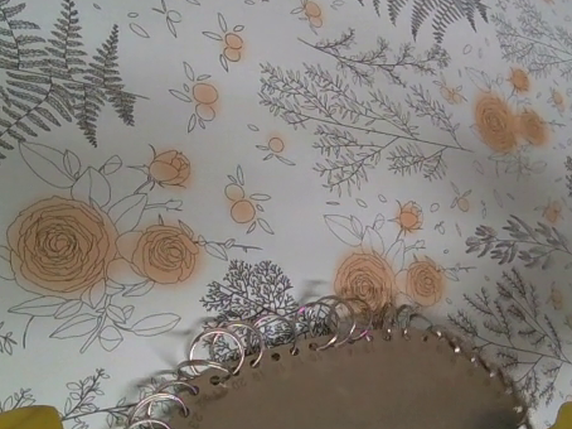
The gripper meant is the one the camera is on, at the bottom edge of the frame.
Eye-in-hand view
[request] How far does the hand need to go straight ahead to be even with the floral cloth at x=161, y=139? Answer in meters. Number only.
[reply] 0.154
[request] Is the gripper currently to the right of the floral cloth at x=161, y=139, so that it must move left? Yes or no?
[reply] yes
